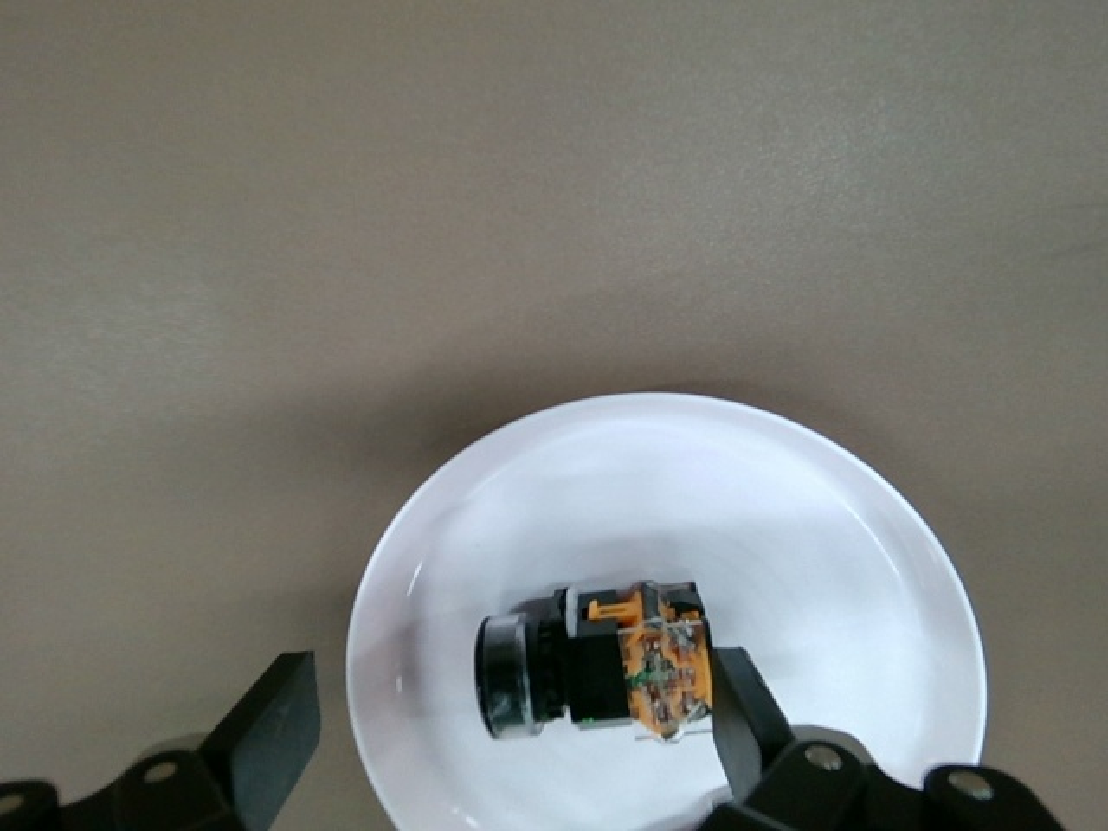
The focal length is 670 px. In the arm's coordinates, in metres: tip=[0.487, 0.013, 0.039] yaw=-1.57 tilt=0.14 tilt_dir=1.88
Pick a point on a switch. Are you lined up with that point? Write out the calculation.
Switch: pixel (587, 669)
Spot straight below the gripper: (541, 584)
Error right in the picture ≈ 0.017 m
Error up in the picture ≈ -0.014 m
Picture right, in the arm's axes = (cos(yaw), sin(yaw)) = (cos(-1.57), sin(-1.57)) = (0.001, -1.000)
Picture up, in the arm's axes = (-sin(yaw), cos(yaw)) = (1.000, 0.001)
Move = error right × picture right + error up × picture up = 0.017 × (0.001, -1.000) + (-0.014) × (1.000, 0.001) = (-0.014, -0.017) m
New position = tip + move = (0.487, 0.013) + (-0.014, -0.017) = (0.473, -0.004) m
Length of the move = √((-0.014)² + (-0.017)²) = 0.022 m
Lined up (within 0.02 m)? 0.022 ≥ 0.02, so no
